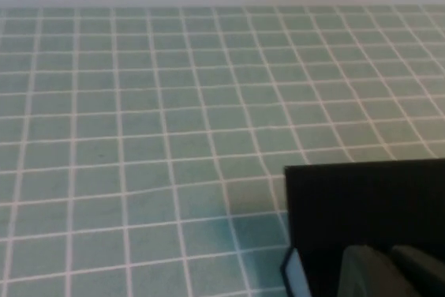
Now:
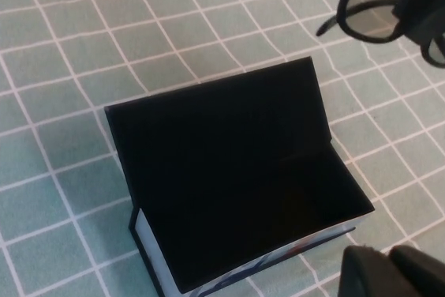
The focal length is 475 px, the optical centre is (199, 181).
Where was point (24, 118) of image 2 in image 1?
[218, 175]
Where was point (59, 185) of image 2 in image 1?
[232, 226]
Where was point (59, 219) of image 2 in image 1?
[227, 250]
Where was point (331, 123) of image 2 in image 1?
out of view
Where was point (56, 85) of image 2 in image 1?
[244, 158]
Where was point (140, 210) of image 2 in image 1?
[294, 249]
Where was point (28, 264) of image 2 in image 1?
[199, 275]
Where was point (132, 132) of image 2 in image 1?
[298, 188]
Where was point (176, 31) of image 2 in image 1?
[347, 133]
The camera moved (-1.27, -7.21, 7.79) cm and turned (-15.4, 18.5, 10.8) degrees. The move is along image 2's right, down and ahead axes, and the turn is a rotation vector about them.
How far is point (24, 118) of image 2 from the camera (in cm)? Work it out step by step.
Match in image 1: (218, 175)
Lens distortion: small
With the camera's turn undone = (218, 175) rotated by (15.4, -18.5, -10.8) degrees = (44, 52)
Disparity in y = 52 - 118 = -66 px
Pixels from centre = 52 - 181 = -129 px
Depth = (focal length · move down - pixels from centre · move ahead) / disparity = (475 · (-7.21) - (-129) · 7.79) / (-66) = (-3424.75 - (-1004.91)) / (-66) = -2419.84 / (-66) = 36.7 cm
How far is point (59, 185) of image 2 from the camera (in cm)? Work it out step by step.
Match in image 1: (232, 226)
Lens distortion: small
With the camera's turn undone = (232, 226) rotated by (15.4, -18.5, -10.8) degrees = (71, 104)
Disparity in y = 104 - 185 = -81 px
Pixels from centre = 104 - 181 = -77 px
Depth = (focal length · move down - pixels from centre · move ahead) / disparity = (475 · (-7.21) - (-77) · 7.79) / (-81) = (-3424.75 - (-599.83)) / (-81) = -2824.92 / (-81) = 34.9 cm
